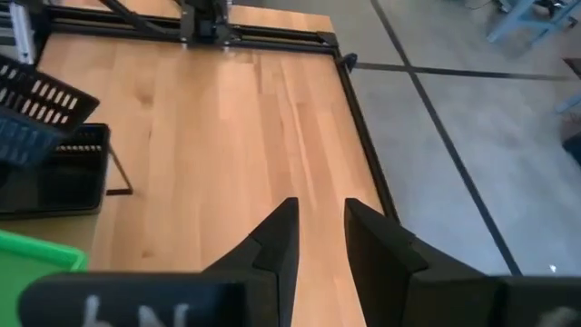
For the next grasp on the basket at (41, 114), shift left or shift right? Left.
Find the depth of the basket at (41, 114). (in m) 0.319 metres.
